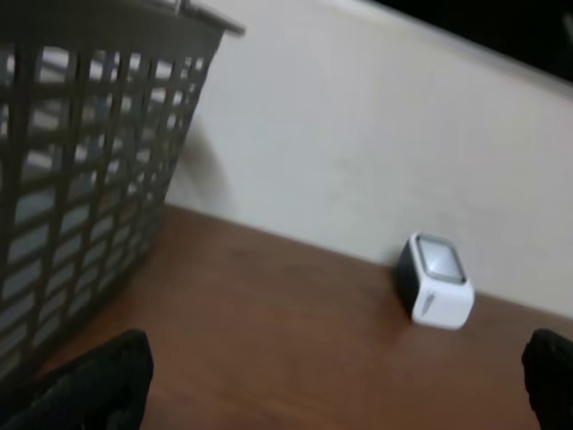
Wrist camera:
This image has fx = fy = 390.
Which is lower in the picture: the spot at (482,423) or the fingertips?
The spot at (482,423) is lower in the picture.
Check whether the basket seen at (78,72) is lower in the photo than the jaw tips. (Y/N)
N.
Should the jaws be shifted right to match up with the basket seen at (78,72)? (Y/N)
N.
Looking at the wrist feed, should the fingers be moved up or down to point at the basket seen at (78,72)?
Up, in the camera frame.
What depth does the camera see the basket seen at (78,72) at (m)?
Around 0.18 m.
